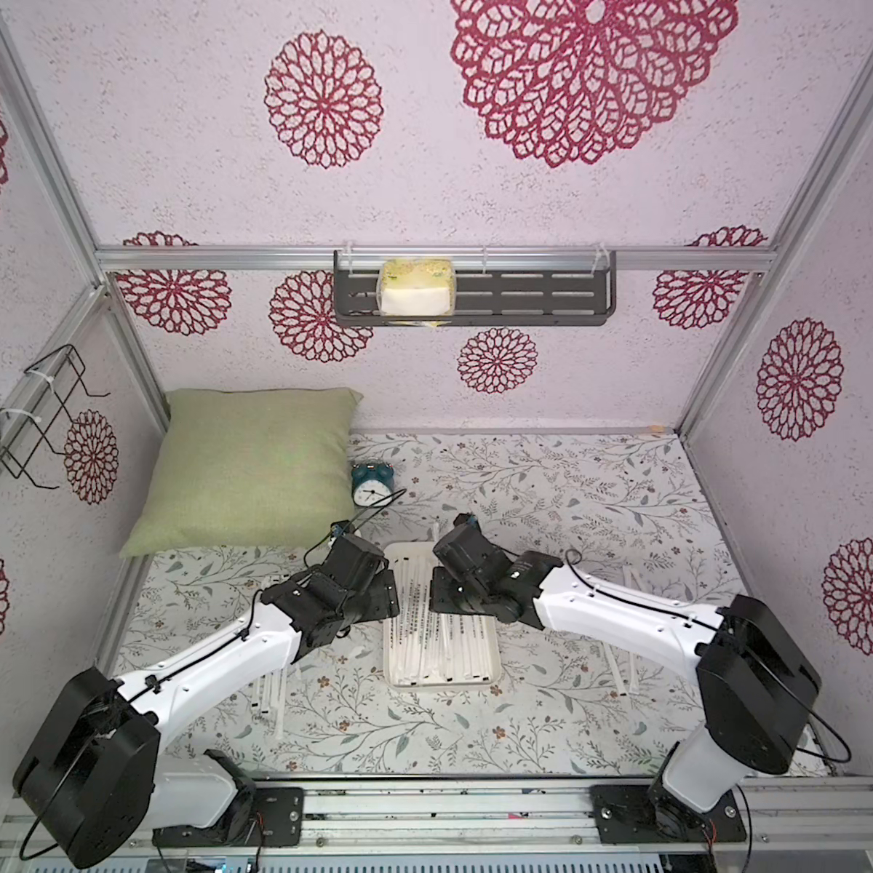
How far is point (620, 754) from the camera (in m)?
0.81
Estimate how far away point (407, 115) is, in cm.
79.9
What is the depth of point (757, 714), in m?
0.44
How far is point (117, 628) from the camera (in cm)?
95.6
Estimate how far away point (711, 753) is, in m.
0.55
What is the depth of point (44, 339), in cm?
84.4
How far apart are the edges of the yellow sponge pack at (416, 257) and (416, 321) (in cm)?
10.9
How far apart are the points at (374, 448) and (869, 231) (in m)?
0.91
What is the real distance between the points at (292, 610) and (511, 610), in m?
0.25
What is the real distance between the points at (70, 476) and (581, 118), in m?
0.99
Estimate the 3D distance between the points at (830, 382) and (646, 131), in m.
0.49
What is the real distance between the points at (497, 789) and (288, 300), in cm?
90.8
